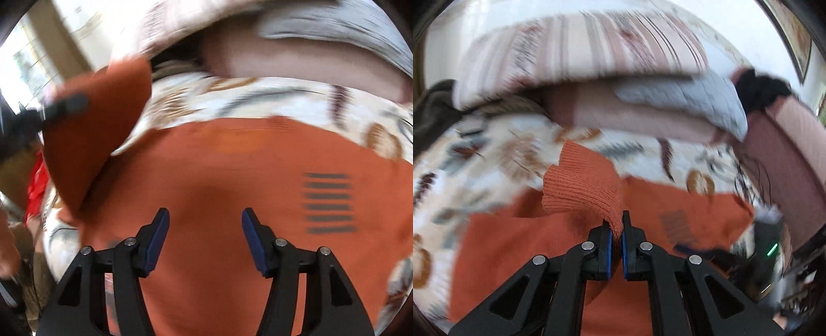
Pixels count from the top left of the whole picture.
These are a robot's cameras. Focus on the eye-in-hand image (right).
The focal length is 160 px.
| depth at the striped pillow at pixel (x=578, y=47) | 24 cm |
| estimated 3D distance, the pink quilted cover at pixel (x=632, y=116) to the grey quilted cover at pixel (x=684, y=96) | 18 cm |
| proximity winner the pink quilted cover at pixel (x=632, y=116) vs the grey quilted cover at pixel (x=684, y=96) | the grey quilted cover |
